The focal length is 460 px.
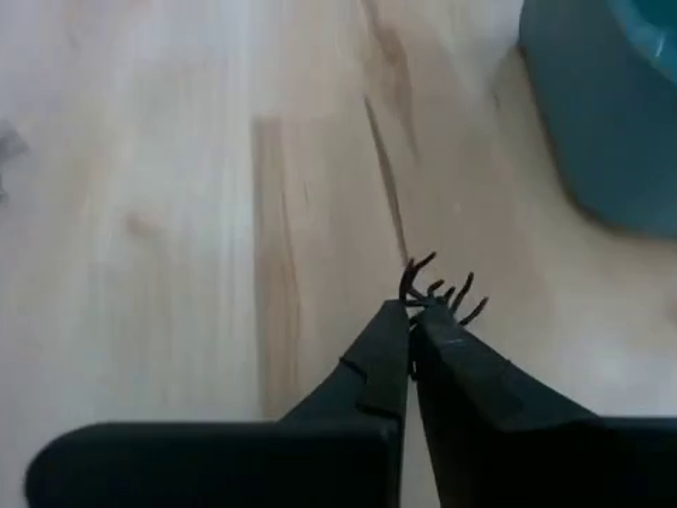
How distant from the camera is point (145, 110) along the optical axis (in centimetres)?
16.6

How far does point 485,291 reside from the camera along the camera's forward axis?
133mm

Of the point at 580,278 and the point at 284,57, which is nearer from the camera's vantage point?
the point at 580,278

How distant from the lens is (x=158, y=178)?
0.149 metres

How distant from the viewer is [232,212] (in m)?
0.144

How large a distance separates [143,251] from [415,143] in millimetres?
99

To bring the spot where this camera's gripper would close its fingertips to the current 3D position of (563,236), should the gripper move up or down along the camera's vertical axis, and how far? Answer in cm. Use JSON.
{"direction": "up", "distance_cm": 2.3}

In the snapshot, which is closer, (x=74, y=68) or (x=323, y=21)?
(x=74, y=68)

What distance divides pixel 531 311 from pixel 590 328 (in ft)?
0.059

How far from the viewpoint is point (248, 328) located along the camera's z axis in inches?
4.83

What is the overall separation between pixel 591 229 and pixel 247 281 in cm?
11.4

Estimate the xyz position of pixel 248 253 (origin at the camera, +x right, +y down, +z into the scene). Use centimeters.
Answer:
(-2.6, 0.0, 13.6)

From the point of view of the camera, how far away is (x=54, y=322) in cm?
12.0

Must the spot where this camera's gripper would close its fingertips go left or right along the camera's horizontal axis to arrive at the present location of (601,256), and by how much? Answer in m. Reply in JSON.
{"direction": "right", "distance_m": 0.067}

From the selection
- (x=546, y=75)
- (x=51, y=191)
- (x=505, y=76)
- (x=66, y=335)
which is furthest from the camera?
(x=505, y=76)

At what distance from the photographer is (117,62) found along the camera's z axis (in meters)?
0.180

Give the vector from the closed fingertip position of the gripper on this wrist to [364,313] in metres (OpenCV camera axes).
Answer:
(-0.012, -0.001, 0.019)

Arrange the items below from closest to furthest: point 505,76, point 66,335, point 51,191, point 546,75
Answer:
point 66,335, point 51,191, point 546,75, point 505,76

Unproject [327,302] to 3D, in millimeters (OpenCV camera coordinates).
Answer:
(-3, 13, 128)

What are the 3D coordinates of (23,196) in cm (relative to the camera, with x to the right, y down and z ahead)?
(-9.2, -1.7, 14.1)

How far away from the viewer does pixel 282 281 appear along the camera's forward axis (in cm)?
13.1

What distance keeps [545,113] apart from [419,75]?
5.4cm

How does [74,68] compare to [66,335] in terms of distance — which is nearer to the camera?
[66,335]

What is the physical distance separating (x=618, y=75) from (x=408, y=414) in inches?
4.14

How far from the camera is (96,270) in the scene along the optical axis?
129 mm

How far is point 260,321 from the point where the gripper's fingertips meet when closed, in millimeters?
43
